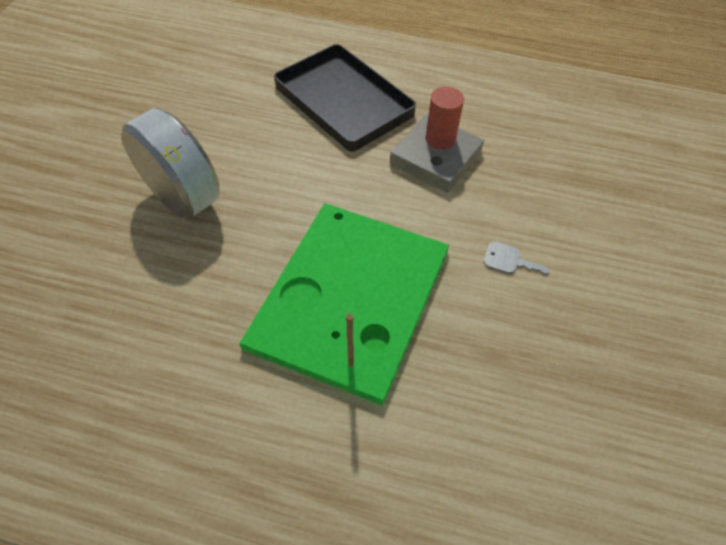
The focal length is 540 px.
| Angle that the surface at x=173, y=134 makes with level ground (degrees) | 21 |
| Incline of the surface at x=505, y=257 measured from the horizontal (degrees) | 0 |
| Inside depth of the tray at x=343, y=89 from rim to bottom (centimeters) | 1 |
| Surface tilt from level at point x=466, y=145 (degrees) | 0 |
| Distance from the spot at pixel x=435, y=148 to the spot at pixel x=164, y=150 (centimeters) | 24 |
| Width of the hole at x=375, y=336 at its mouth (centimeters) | 2 |
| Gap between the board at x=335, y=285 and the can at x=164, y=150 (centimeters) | 8 |
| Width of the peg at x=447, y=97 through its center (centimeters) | 3 |
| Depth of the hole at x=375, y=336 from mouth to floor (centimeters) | 1 |
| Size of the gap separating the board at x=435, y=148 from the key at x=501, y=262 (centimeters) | 7 |
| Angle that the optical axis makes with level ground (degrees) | 56 |
